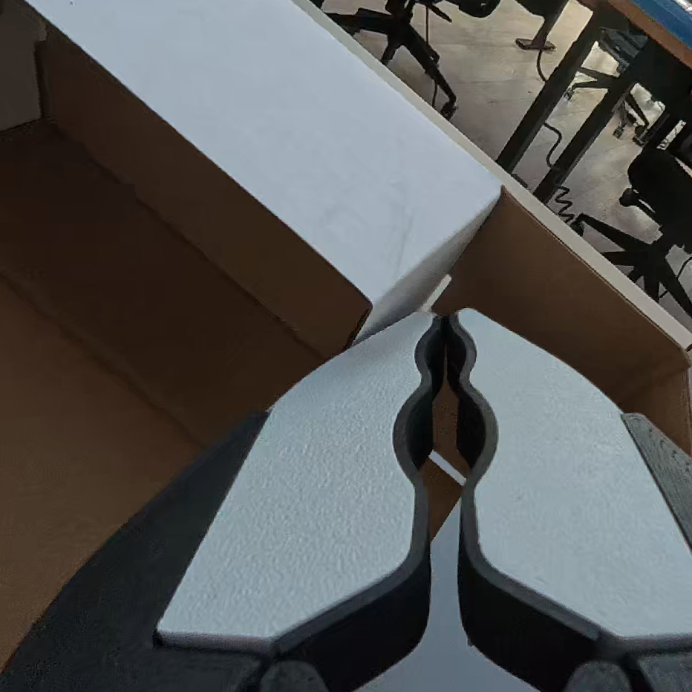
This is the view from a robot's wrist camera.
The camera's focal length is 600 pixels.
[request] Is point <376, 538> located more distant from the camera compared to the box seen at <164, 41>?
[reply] no
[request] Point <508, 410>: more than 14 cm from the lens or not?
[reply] no
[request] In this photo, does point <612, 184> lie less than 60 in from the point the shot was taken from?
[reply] no
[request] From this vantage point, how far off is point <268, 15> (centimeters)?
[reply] ~13.4 cm
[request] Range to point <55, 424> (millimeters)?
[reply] ~192 mm
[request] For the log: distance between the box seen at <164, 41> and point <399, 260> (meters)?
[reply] ~0.061 m
